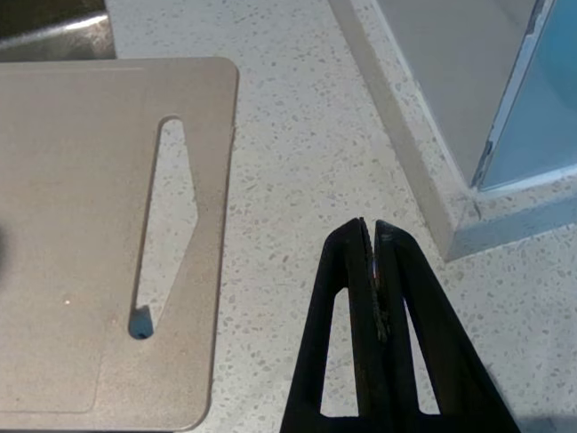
Q1. How far is the counter at pixel 297,160 from where the picture was taken? Round it. Reply in plain English.
A1. Roughly 38cm from the viewpoint.

Q2. What's the distance to the surface at 218,80 from the camera position? Round it. Reply in plain English.
A2. Roughly 42cm from the viewpoint.

Q3. depth from camera for the surface at 422,156
Round it. Reply in plain English.
A3. I'd say 32cm.

Q4. What's the camera's distance to the surface at 553,422? Round it. Reply in plain English.
A4. Somewhere near 29cm.

